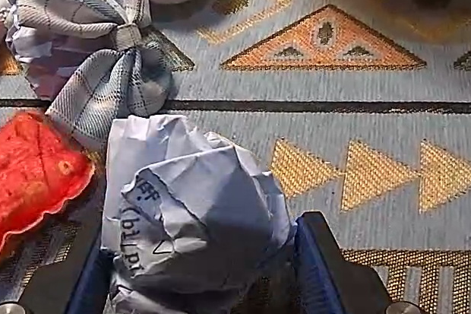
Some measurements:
**Suppose the crumpled paper ball stays put and the plaid fabric bow is blown away from it. Would the plaid fabric bow drift to the right in the photo?
[1] no
[2] yes**
[1]

**Seen from the camera, does reaching the crumpled paper ball from its left put the hand between the plaid fabric bow and the crumpled paper ball?
[1] no
[2] yes**
[2]

**Making a collage where they overlap and the real depth order is kept, which of the crumpled paper ball or the plaid fabric bow goes behind?
[1] the crumpled paper ball
[2] the plaid fabric bow**
[2]

**Suppose a haze effect is added that grows stronger toward the bottom of the picture; which of the crumpled paper ball or the plaid fabric bow looks hazier?
[1] the crumpled paper ball
[2] the plaid fabric bow**
[1]

**Sorting items by how far they are from the camera, farthest first, does the crumpled paper ball come after the plaid fabric bow?
[1] yes
[2] no**
[1]

